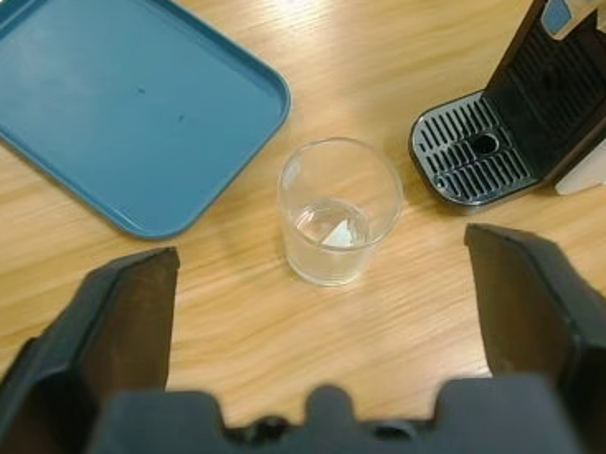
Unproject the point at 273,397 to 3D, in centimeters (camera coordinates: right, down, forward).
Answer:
(-2.0, 11.2, 31.4)

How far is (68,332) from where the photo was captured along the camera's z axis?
79mm

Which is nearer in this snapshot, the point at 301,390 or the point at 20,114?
the point at 301,390

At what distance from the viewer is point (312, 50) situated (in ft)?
1.388

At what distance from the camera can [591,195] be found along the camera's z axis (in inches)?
14.98

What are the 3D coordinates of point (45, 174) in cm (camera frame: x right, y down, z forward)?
(-18.8, -3.8, 37.1)

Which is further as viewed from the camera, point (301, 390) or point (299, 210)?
point (299, 210)

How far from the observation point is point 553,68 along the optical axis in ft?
1.009

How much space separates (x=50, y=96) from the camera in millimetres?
396

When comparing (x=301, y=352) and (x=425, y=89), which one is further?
(x=425, y=89)

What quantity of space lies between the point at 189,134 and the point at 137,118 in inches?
1.64

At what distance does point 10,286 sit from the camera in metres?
0.338

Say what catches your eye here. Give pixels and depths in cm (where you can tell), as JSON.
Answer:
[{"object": "flat teal plastic tray", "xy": [113, 93], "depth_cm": 39.9}, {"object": "glass", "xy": [337, 212]}]

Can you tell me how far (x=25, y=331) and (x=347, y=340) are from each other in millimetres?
216

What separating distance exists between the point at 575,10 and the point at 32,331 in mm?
364

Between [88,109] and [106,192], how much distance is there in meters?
0.072

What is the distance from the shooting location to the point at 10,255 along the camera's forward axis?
0.347m

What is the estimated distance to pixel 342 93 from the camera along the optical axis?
408mm
